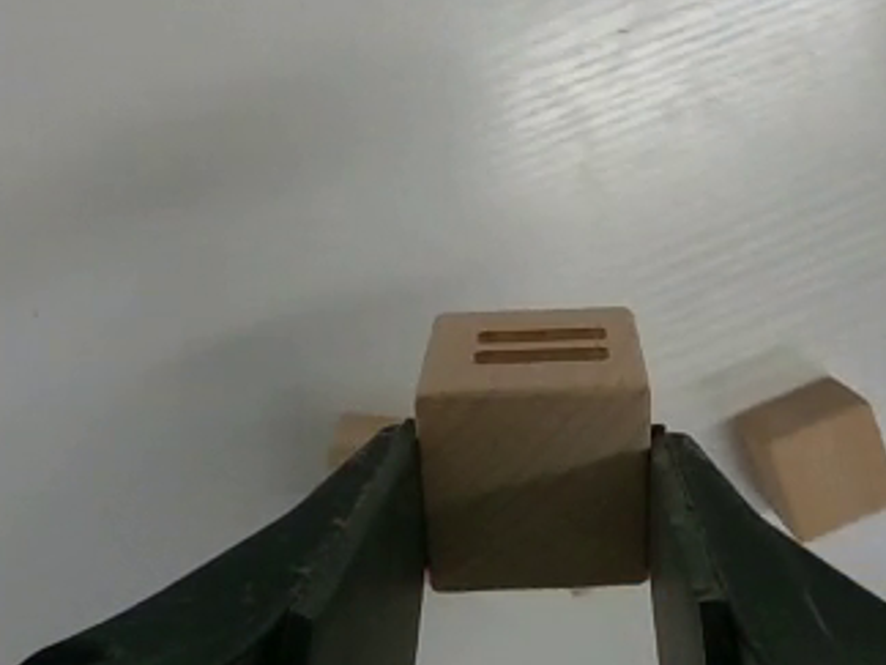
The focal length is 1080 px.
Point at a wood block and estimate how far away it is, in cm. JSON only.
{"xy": [534, 414], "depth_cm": 13.4}
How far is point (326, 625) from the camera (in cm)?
8.8
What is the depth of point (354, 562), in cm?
9.9
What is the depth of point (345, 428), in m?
0.28
